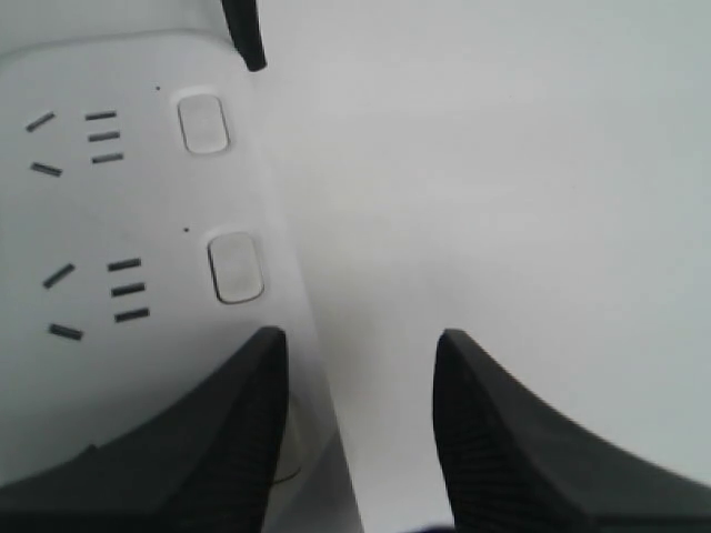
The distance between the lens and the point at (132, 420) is twelve centimetres.
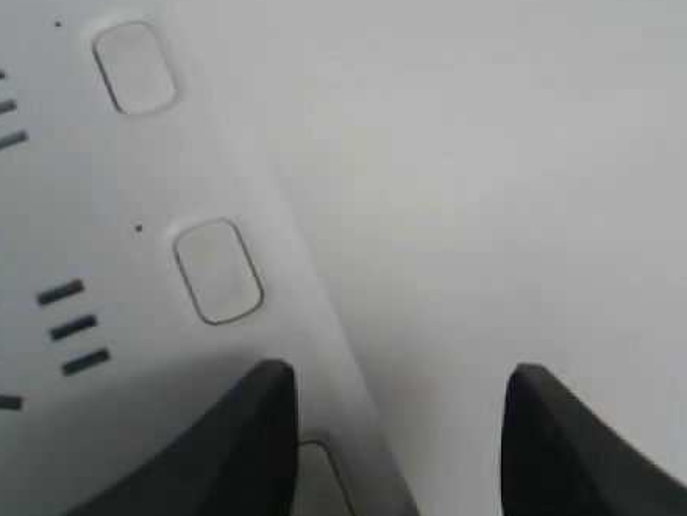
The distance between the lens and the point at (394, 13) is eighteen centimetres.
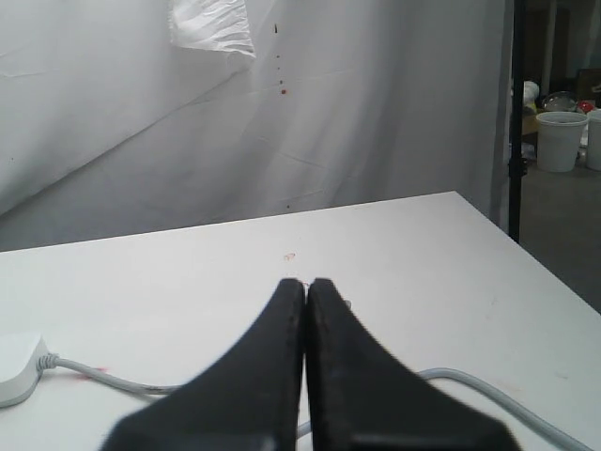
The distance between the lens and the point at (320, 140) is ninety-one centimetres.
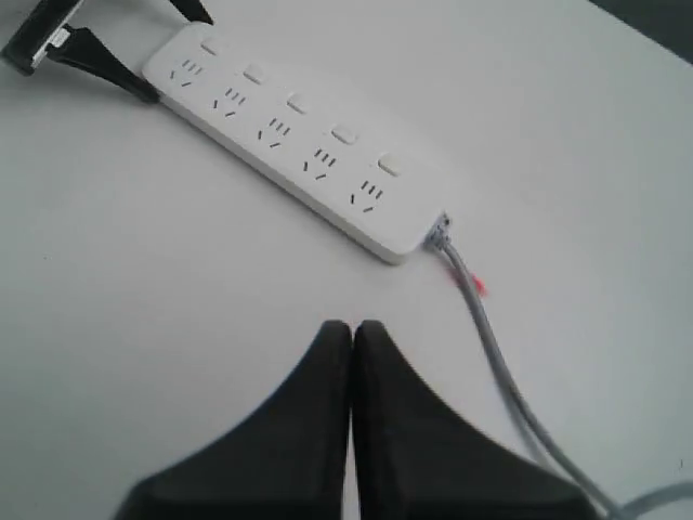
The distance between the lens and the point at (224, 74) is forty-one centimetres.
